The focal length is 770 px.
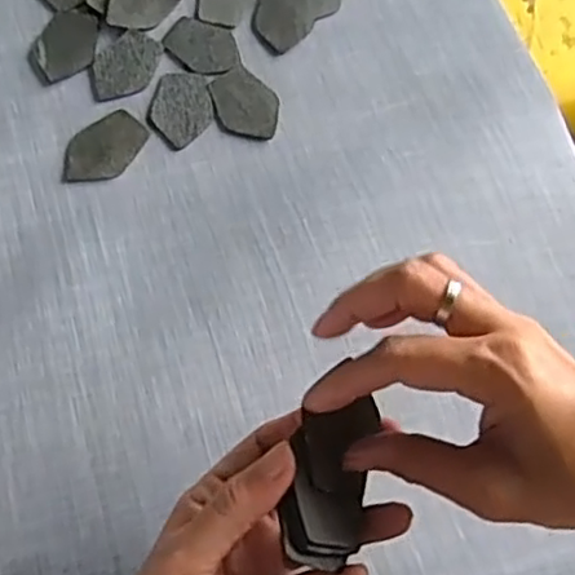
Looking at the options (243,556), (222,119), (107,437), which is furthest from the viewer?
(222,119)

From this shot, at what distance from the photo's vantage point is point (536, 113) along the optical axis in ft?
1.65

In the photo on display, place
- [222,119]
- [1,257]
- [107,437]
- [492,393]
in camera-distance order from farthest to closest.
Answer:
[222,119] > [1,257] > [107,437] > [492,393]

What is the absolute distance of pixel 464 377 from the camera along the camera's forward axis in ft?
0.93

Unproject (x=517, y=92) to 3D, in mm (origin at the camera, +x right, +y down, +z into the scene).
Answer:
(155, -131, 508)

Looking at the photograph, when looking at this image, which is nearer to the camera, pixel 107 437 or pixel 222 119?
pixel 107 437

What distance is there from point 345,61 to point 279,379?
0.737 ft

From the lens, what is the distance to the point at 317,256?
0.45 metres

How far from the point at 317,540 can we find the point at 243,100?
0.29 metres

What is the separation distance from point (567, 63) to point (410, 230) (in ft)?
0.60

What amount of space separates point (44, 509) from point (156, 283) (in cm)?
12.7

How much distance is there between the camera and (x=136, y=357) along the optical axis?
41.4 centimetres

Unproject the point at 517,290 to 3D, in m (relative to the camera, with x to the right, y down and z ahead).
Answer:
(0.138, 0.000, 0.467)

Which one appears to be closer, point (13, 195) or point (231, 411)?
point (231, 411)

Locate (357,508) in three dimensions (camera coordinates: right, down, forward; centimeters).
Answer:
(2.8, 8.8, 32.6)

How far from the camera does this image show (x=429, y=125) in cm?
49.5

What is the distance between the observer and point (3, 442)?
388 millimetres

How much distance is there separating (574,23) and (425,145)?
0.16 metres

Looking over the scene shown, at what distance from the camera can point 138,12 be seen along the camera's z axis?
20.02 inches

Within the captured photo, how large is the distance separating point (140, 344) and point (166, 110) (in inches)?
6.27

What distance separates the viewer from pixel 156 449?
0.40 metres

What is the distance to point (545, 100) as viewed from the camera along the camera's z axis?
0.51 meters

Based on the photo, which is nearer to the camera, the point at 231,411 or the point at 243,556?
the point at 243,556
